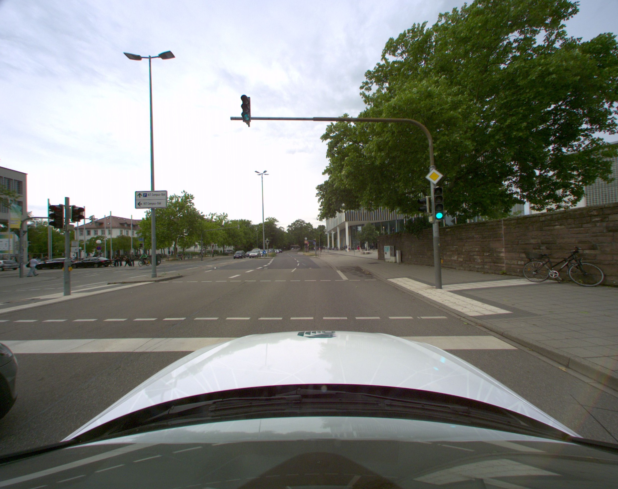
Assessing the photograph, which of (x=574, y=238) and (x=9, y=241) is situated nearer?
(x=574, y=238)

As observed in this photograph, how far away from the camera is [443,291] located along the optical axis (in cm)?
726

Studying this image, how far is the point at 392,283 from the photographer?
9568mm

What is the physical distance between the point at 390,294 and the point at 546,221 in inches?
233

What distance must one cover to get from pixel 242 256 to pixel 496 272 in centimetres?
4215

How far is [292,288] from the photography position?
8.68 meters

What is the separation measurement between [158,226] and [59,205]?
34.3 metres

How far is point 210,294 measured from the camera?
25.1 feet

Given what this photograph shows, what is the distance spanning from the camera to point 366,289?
827cm

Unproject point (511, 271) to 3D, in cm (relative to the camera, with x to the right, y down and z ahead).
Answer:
(782, 111, 911)

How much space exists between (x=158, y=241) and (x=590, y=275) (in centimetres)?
4547

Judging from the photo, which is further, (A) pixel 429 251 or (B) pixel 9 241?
(B) pixel 9 241

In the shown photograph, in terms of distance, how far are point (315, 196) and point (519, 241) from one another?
12682 millimetres

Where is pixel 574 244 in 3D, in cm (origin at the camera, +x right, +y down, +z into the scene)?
(800, 5, 708)

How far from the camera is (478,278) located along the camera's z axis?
29.3ft

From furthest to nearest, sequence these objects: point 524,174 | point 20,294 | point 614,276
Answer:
point 524,174 → point 20,294 → point 614,276

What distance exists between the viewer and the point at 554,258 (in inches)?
301

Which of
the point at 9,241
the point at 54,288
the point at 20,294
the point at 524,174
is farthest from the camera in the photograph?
the point at 9,241

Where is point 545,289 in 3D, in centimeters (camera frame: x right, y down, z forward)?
(643, 128, 640)

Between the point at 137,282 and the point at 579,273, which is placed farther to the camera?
the point at 137,282

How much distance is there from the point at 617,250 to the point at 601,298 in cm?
215

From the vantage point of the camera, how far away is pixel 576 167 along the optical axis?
1291 centimetres

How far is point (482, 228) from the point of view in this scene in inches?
410
